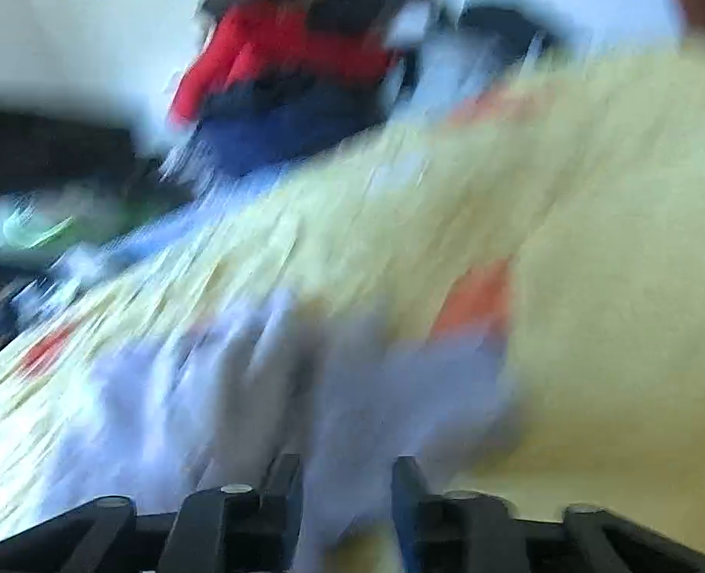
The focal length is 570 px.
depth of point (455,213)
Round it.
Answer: about 0.37 meters
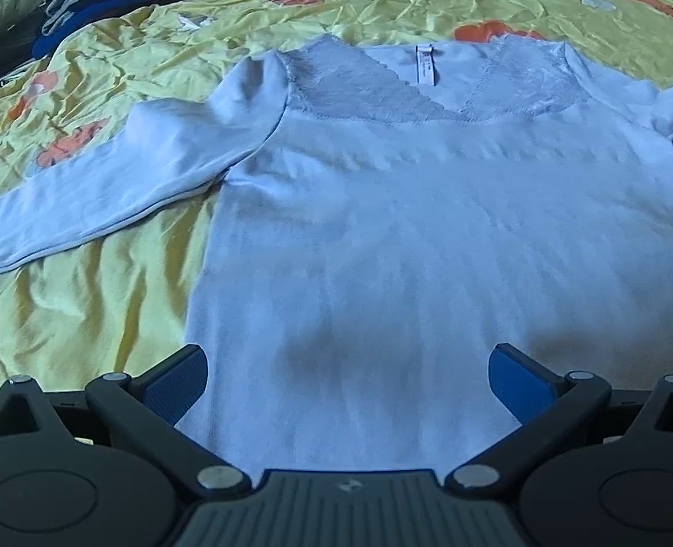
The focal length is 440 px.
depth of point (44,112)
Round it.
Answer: about 0.38 meters
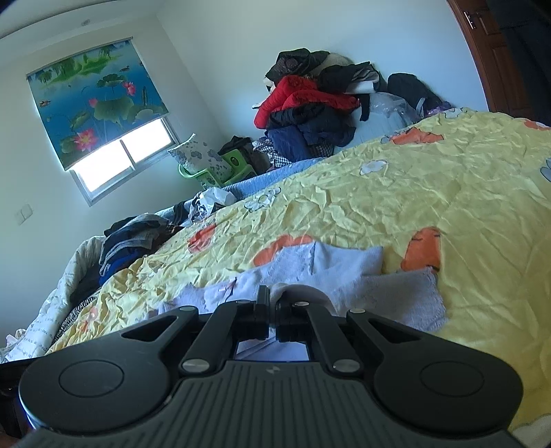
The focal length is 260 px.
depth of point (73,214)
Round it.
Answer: about 1.66 meters
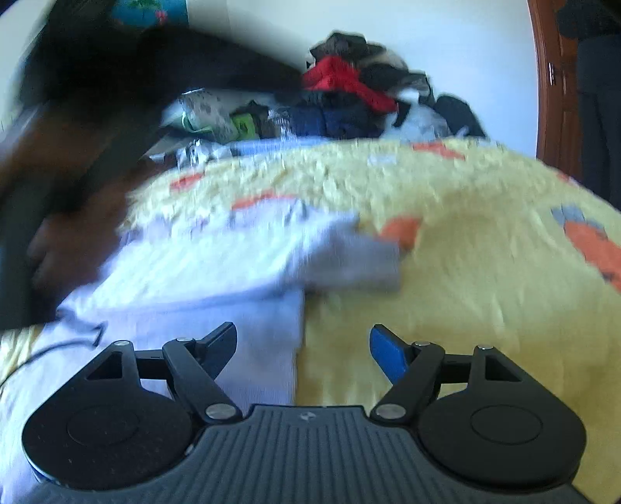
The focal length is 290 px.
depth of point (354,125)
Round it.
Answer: about 1.41 meters
